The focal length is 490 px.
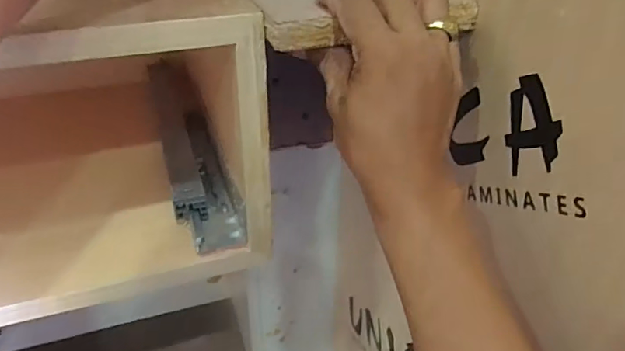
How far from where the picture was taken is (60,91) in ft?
2.095

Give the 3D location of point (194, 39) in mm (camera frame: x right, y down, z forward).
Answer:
(-75, -86, 311)

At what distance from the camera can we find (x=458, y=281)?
0.282m

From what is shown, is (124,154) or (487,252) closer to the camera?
(487,252)

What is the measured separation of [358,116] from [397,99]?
0.082ft

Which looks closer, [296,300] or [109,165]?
[109,165]

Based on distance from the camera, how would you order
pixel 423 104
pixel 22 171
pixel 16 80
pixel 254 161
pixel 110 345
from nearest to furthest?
1. pixel 423 104
2. pixel 254 161
3. pixel 22 171
4. pixel 16 80
5. pixel 110 345

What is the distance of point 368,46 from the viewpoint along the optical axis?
0.918 ft

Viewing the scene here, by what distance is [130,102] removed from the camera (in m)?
0.716

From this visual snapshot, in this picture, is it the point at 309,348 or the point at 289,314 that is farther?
the point at 309,348

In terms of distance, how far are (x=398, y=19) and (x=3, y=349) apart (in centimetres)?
91.7

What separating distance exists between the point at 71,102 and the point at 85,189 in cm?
24.0

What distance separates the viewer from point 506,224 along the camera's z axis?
1.151 feet

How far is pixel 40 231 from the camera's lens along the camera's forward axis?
0.431m

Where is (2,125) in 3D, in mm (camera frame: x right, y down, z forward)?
(-369, -60, 585)

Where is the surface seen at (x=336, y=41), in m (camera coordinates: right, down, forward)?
(0.015, -0.086, 0.315)

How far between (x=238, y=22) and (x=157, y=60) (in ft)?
1.509

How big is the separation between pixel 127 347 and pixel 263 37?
0.908 m

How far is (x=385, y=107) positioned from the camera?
281 millimetres

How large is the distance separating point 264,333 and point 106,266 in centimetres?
44.4

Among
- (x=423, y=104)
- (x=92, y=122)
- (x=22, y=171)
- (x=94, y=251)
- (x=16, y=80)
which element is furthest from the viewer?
(x=92, y=122)

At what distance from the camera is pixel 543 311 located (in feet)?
1.080

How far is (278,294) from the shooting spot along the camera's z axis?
2.515ft
